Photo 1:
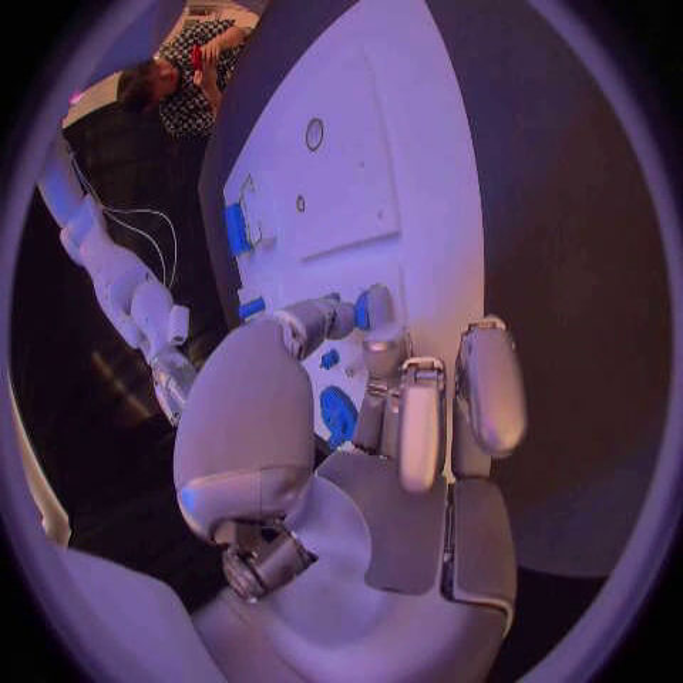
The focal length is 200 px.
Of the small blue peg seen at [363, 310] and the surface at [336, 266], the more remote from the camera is the surface at [336, 266].
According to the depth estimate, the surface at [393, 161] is 9.6 cm from the camera.
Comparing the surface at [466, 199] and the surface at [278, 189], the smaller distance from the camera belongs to the surface at [466, 199].
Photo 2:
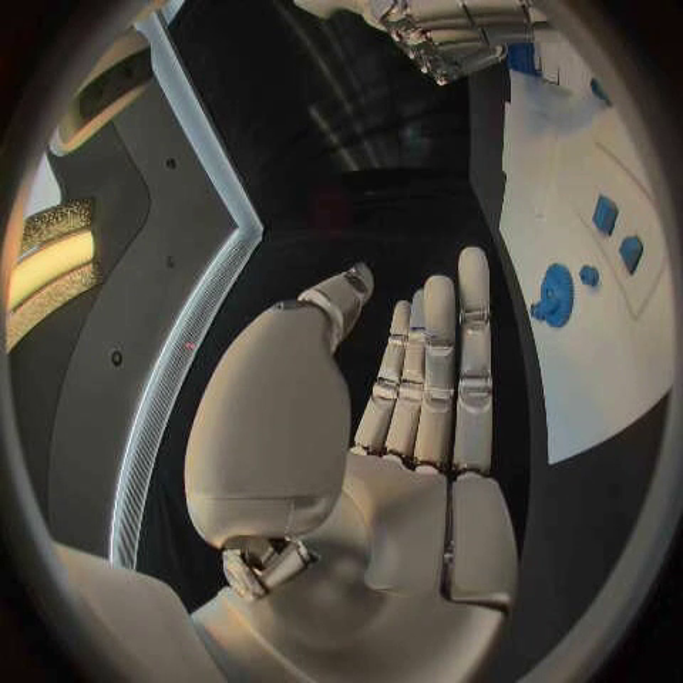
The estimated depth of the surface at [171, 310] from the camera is 100.1 cm.
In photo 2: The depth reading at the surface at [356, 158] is 95.4 cm.
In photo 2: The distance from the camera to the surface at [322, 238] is 110.8 cm.
